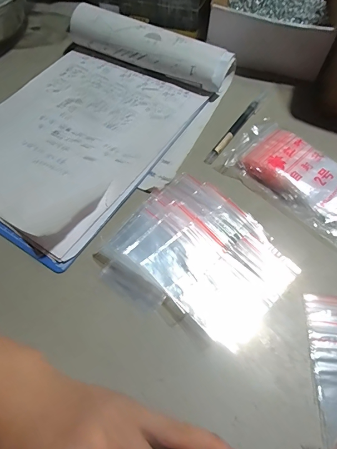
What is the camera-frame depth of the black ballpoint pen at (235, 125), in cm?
39.3
